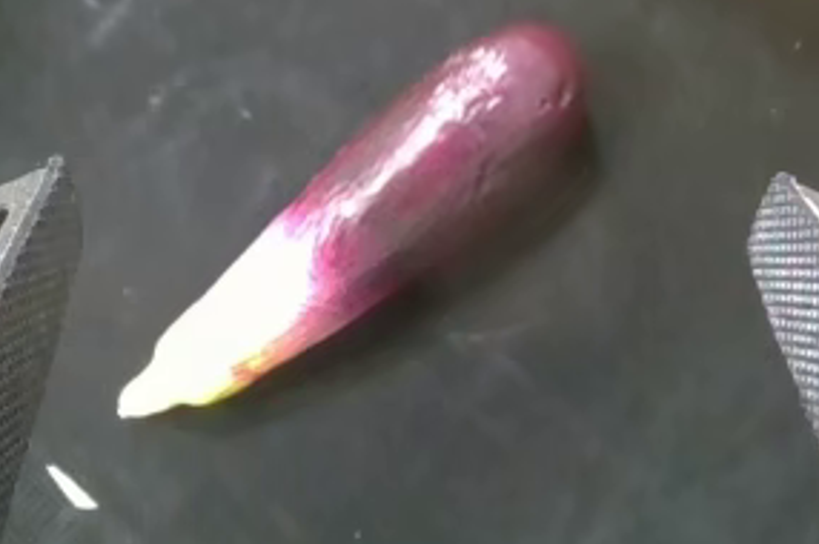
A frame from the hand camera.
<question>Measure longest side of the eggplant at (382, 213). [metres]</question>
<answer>Somewhere around 0.164 metres.</answer>
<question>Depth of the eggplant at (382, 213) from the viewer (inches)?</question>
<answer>Estimated at 10.1 inches.</answer>
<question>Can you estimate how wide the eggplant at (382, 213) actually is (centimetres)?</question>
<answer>4.0 centimetres</answer>
